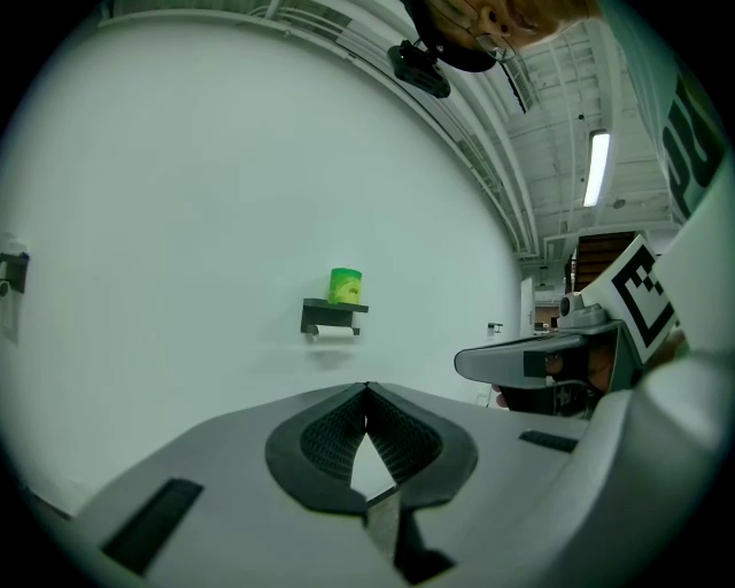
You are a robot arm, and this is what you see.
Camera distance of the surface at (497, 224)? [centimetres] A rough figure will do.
It's roughly 207 cm from the lens.
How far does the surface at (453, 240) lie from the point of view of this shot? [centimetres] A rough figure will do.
106 cm.
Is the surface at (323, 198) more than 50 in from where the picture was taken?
no
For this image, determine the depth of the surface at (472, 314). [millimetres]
Close to 1233 mm.
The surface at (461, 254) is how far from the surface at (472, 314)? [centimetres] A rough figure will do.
About 48 cm.
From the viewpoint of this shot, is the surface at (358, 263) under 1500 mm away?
yes
